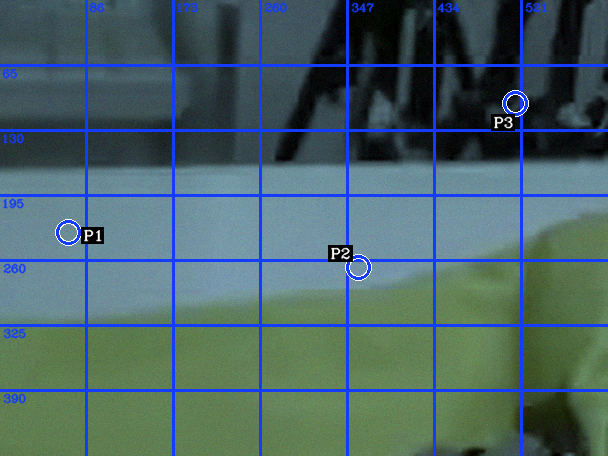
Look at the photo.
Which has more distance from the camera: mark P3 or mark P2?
Mark P3 lies farther out.
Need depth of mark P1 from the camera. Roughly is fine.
The camera is 447 mm from mark P1.
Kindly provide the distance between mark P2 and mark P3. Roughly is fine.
Somewhere around 860 mm.
